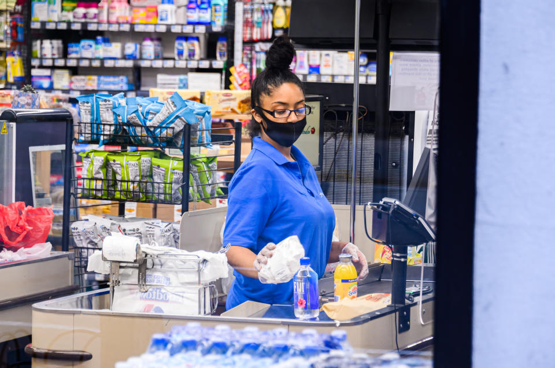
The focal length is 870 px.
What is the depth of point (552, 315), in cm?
162.8
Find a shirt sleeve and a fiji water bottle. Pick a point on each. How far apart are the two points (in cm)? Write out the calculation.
Shirt sleeve: at (247, 209), depth ≈ 227.9 cm
Fiji water bottle: at (306, 291), depth ≈ 221.9 cm
Offset across the image ≈ 25.6 cm
Depth offset = 227.9 − 221.9 = 6.0 cm
Total distance = √(offset across the image² + depth offset²) = √(25.6² + 6.0²) = 26.3 cm
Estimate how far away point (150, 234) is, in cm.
307.1
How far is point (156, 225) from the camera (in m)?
3.082
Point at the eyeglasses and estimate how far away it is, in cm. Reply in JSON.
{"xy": [288, 111], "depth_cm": 239.2}
